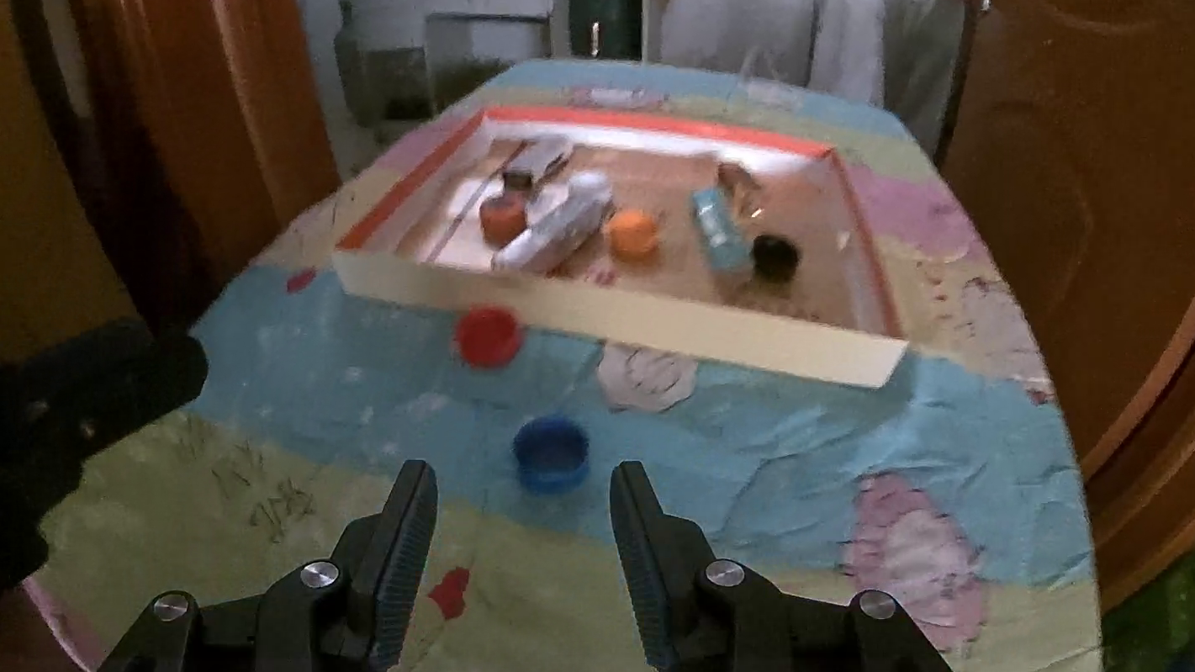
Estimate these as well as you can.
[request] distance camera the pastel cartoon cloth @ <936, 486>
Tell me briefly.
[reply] 17.2 cm or so.
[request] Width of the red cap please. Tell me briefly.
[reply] Just about 3.3 cm.
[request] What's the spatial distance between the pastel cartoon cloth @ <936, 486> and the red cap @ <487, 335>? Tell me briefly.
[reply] ~22.7 cm
